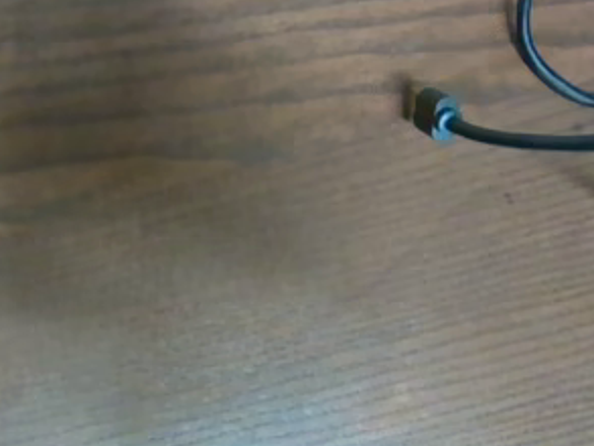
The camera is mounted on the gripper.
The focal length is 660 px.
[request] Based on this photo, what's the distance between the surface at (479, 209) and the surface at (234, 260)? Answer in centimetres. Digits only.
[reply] 9.4
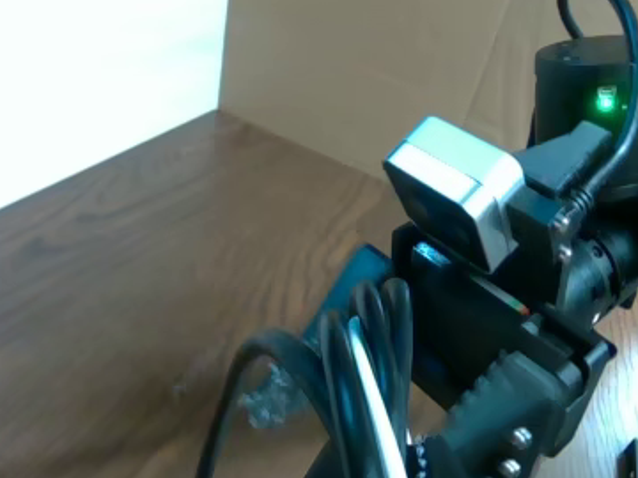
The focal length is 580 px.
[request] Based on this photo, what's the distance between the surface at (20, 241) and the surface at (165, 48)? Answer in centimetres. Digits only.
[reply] 34.2
